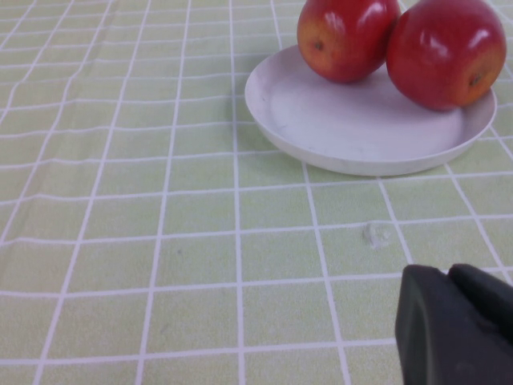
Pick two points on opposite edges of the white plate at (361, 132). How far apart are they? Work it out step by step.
True size ≈ 16.7 cm
Opposite edges: (245, 94), (474, 141)
Apparent size = √((474 - 245)² + (141 - 94)²) = 234 px
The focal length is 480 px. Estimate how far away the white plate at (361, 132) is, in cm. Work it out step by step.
Depth = focal length · true size / apparent size = 480 · 16.7 / 234 = 34.3 cm
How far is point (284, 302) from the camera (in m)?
0.26
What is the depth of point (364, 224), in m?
0.29
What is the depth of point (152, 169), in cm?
34.5
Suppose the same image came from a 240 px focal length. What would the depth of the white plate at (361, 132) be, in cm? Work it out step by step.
Depth = focal length · true size / apparent size = 240 · 16.7 / 234 = 17.1 cm
